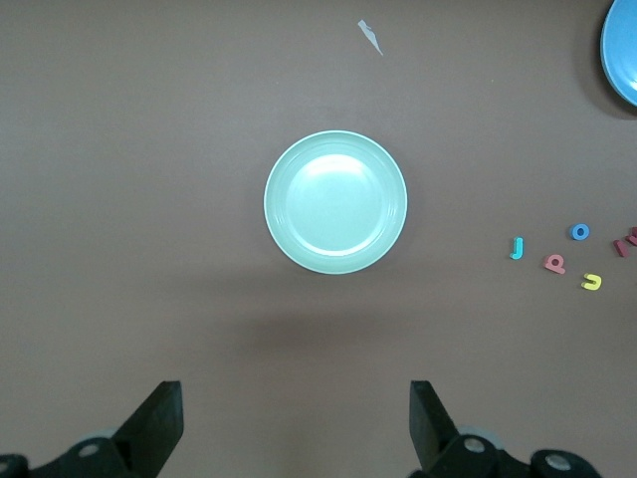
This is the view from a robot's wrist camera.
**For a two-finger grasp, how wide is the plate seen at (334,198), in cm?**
19.7

